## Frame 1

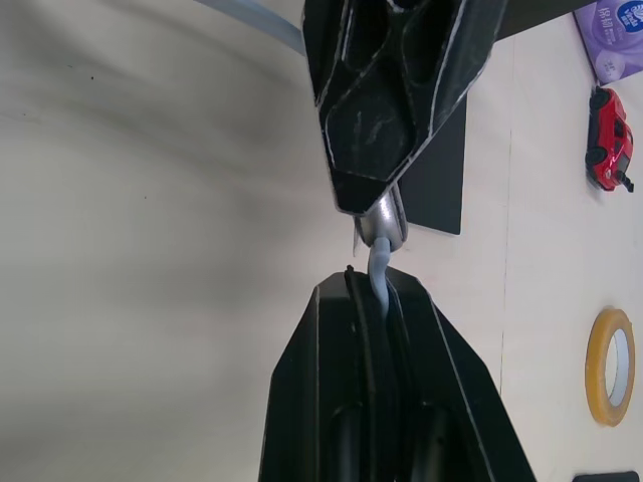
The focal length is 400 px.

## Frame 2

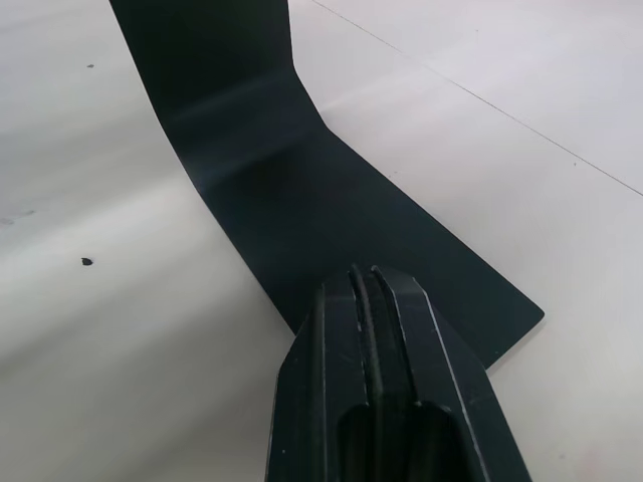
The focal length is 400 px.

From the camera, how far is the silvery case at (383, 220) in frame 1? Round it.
0.08 m

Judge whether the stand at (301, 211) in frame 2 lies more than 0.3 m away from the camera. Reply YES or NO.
NO

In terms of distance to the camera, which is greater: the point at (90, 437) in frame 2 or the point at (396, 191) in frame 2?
The point at (396, 191) in frame 2

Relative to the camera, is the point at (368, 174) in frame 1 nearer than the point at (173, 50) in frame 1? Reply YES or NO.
YES

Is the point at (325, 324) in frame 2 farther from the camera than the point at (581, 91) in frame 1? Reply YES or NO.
NO

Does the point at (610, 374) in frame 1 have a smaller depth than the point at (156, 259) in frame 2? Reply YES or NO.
NO

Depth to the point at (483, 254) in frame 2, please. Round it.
0.11 m

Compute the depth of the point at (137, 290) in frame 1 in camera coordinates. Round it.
0.12 m

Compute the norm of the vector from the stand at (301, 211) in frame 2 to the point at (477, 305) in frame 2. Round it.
0.06 m

